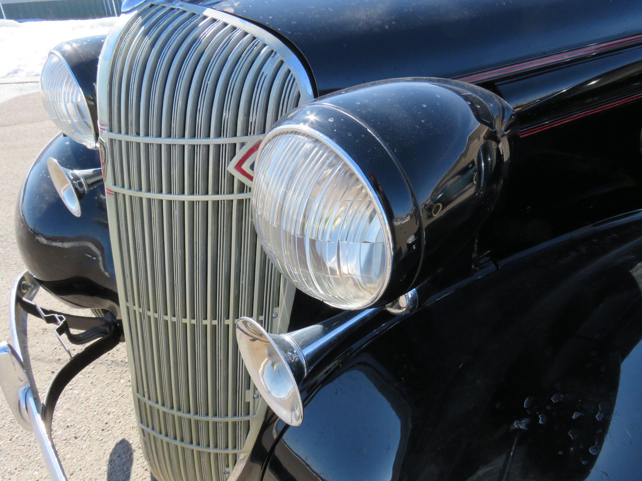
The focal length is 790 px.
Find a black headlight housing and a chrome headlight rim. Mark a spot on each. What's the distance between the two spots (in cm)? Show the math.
Black headlight housing: pixel (416, 163), depth ≈ 88.9 cm
Chrome headlight rim: pixel (363, 181), depth ≈ 87.6 cm
Offset across the image ≈ 6.4 cm
Depth offset = 88.9 - 87.6 = 1.3 cm
Straight-line distance = √(offset across the image² + depth offset²) = √(6.4² + 1.3²) = 6.5 cm
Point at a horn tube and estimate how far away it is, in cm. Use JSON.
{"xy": [291, 356], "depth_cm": 104.7}
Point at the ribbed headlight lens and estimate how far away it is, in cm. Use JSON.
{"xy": [321, 218], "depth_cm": 93.0}
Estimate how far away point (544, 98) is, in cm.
131.9
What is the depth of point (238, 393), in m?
1.312
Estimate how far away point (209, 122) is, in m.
1.142
